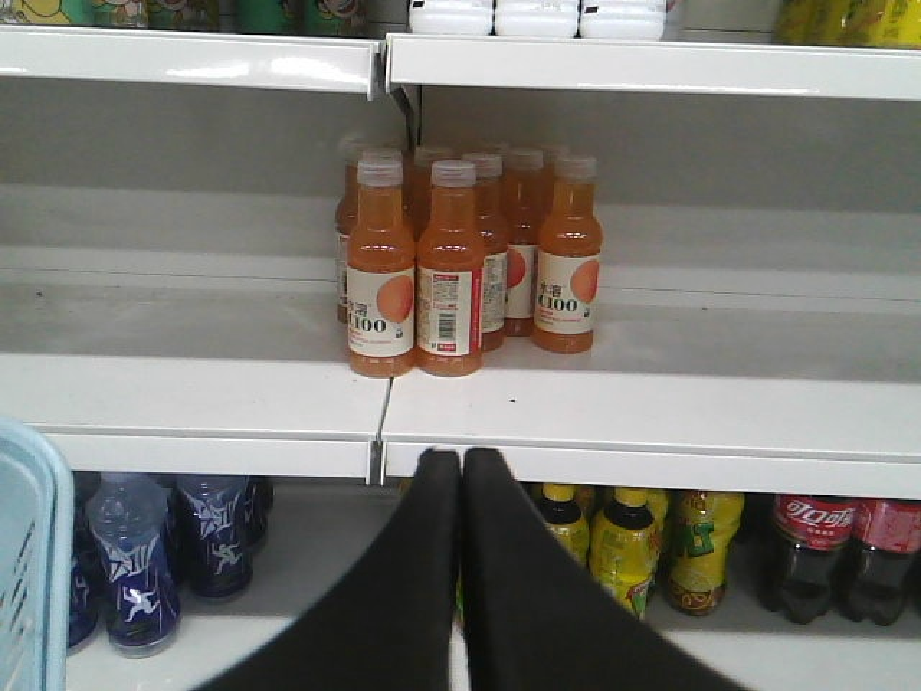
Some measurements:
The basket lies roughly 0.18 m from the fingertips.
